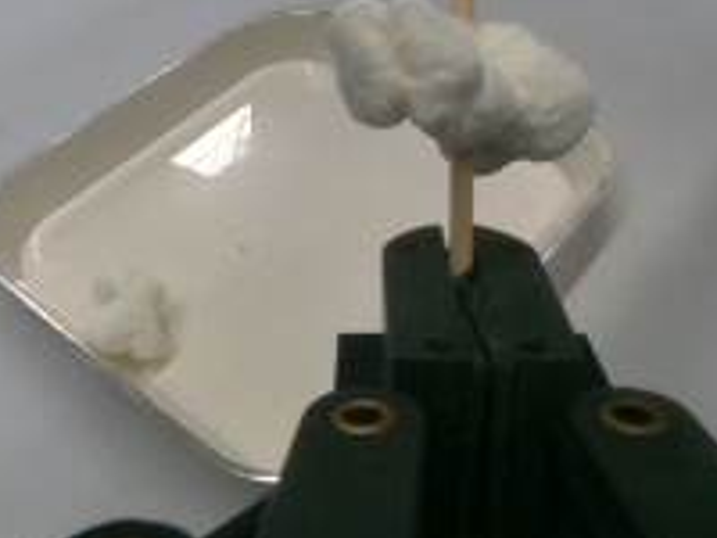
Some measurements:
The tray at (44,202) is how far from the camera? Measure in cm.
roughly 24.8 cm
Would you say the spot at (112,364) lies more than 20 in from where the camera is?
no
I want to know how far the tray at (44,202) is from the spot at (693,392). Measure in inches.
roughly 7.8 in
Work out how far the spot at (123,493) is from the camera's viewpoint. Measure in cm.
roughly 18.9 cm
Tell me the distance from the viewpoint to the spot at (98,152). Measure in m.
roughly 0.258 m
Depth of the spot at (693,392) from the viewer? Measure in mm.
roughly 194 mm
